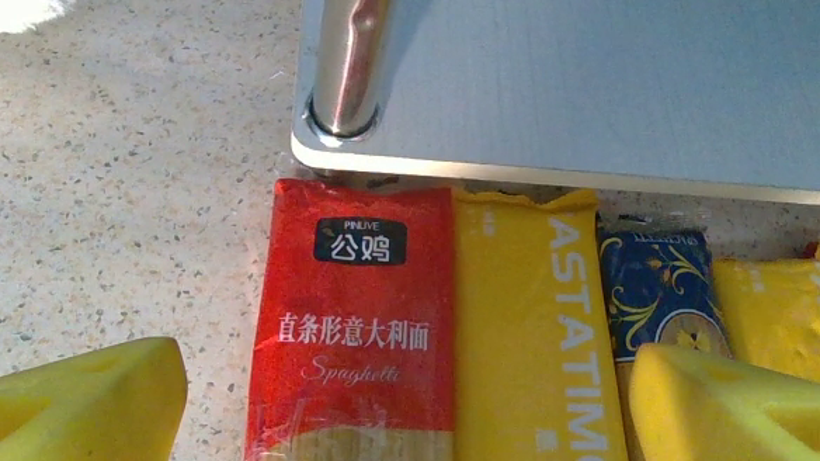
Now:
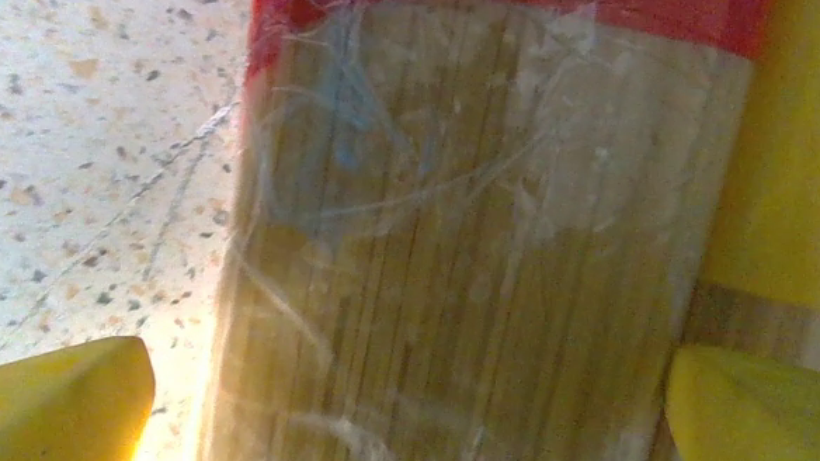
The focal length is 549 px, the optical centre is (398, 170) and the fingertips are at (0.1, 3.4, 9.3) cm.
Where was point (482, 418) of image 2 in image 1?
out of view
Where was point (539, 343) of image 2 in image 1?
out of view
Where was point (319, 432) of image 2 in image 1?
out of view
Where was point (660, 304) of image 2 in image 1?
out of view
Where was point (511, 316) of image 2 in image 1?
out of view
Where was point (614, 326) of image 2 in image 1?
out of view
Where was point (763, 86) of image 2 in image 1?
[458, 441]
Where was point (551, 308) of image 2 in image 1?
out of view
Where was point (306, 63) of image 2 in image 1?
out of view
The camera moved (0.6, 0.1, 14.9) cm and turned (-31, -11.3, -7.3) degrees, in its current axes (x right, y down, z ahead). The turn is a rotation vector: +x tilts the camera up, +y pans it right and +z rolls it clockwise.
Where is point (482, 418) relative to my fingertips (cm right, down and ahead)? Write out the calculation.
Same point in image 1: out of view, so can't triangulate
Estimated depth ≈ 8.5 cm
Right of the camera = (x − centre x) × depth ÷ focal length = (482 − 398) × 8.5 ÷ 549 = 1.3 cm
Down from the camera = (y − centre y) × depth ÷ focal length = (418 − 170) × 8.5 ÷ 549 = 3.8 cm
From the fingertips = (right, down, depth) − fingertips = (1.3, 3.8, 8.5) − (0.1, 3.4, 9.3) = (1.2, 0.4, -0.8) cm
Would the fingertips close on that exact spot? yes
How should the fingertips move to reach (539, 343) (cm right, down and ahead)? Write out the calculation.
Same point in image 1: out of view, so can't triangulate
Estimated depth ≈ 8.4 cm
Right of the camera = (x − centre x) × depth ÷ focal length = (539 − 398) × 8.4 ÷ 549 = 2.2 cm
Down from the camera = (y − centre y) × depth ÷ focal length = (343 − 170) × 8.4 ÷ 549 = 2.6 cm
From the fingertips = (right, down, depth) − fingertips = (2.2, 2.6, 8.4) − (0.1, 3.4, 9.3) = (2.1, -0.8, -0.9) cm
Would the fingertips close on that exact spot? maybe
